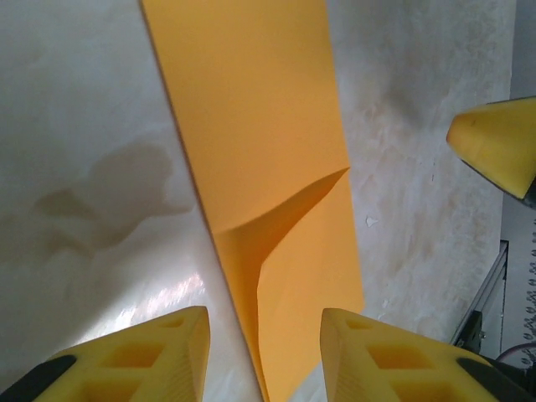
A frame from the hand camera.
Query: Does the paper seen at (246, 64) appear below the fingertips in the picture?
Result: no
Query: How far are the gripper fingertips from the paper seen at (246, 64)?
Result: 3.7 inches
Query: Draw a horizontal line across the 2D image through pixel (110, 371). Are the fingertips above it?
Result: yes
